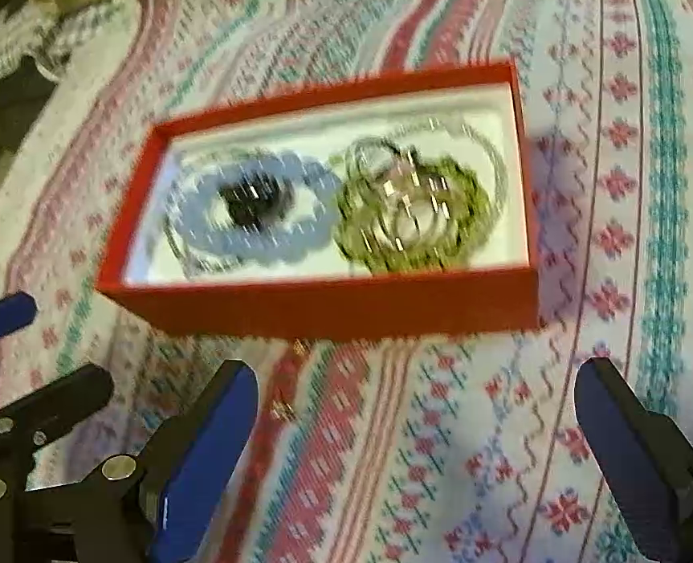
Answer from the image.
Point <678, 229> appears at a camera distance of 17 cm.
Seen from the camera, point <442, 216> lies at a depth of 18 cm.
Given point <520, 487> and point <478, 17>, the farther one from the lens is point <478, 17>.
